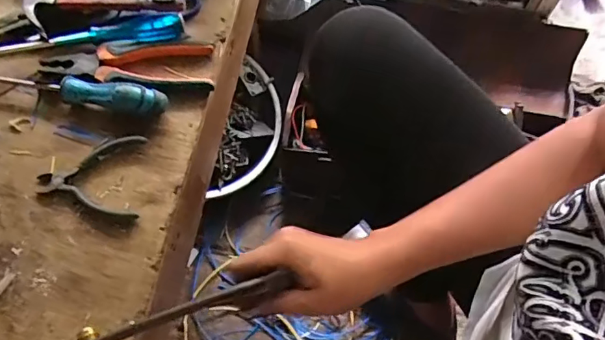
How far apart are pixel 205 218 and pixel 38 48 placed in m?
0.376

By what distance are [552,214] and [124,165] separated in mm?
398

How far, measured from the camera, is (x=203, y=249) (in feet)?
2.660

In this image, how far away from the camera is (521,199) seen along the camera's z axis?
403 millimetres

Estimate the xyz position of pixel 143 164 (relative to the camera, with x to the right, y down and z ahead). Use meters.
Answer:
(-0.164, -0.005, 0.514)

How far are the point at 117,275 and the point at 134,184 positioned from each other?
92 millimetres

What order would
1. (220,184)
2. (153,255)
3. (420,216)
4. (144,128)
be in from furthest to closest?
(220,184), (144,128), (153,255), (420,216)

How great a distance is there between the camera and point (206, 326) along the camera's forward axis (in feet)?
2.498

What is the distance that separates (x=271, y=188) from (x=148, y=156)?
1.157 feet

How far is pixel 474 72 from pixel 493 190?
1.674ft

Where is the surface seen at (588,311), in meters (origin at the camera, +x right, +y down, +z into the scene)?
(0.148, 0.073, 0.259)

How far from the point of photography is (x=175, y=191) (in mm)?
501

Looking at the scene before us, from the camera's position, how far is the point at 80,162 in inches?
20.09

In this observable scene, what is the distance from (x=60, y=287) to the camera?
45.9 centimetres

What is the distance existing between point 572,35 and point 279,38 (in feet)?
1.758

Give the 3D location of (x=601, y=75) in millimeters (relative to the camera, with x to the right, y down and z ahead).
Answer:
(634, -200, 1050)

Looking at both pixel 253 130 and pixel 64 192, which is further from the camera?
pixel 253 130

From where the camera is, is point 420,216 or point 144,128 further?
point 144,128

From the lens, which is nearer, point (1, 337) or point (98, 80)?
point (1, 337)

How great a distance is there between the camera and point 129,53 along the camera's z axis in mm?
563

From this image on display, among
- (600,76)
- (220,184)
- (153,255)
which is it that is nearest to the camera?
(153,255)

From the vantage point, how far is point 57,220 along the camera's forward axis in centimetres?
48.5

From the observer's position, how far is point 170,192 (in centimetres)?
50.2
